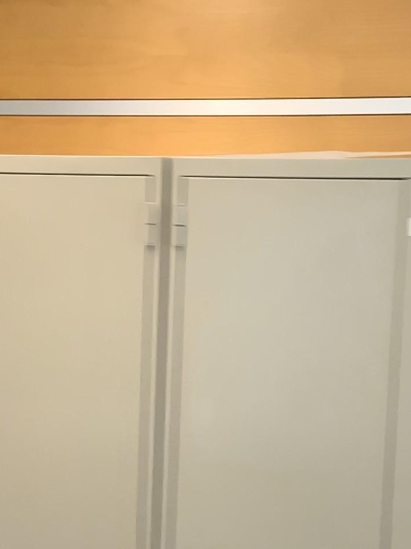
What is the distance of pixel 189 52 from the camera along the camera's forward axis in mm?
2515

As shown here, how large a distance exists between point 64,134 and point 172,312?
0.85m

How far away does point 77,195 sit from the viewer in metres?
2.04

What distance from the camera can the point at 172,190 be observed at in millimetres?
1988

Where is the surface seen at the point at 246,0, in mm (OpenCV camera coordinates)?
(108, -714, 2477)

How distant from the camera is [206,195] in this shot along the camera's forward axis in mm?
1968

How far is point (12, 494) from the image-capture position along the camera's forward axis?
2.08 metres

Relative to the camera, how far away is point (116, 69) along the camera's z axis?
8.43 feet

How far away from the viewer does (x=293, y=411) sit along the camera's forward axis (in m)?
1.91

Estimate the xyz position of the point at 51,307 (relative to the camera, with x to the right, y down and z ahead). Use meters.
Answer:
(-0.34, 0.08, 2.06)

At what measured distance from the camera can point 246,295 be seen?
76.5 inches

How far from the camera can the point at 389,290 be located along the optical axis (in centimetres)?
187

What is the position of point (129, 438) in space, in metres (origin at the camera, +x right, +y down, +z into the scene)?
(-0.17, 0.36, 2.01)
